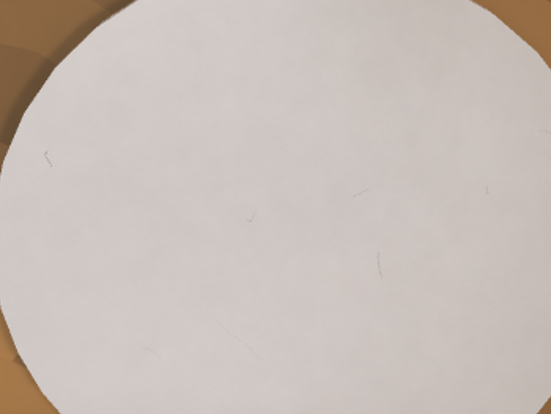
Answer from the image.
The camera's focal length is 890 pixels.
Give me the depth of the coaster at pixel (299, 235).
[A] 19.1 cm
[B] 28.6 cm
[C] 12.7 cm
C
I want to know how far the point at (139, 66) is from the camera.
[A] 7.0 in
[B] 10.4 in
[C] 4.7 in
C
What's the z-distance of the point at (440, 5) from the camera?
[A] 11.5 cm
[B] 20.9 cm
A
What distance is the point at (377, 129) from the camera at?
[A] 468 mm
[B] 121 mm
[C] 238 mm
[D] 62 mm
B
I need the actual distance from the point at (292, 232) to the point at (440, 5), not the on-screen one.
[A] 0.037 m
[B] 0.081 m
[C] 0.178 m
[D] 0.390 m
A
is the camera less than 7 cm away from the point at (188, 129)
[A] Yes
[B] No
B
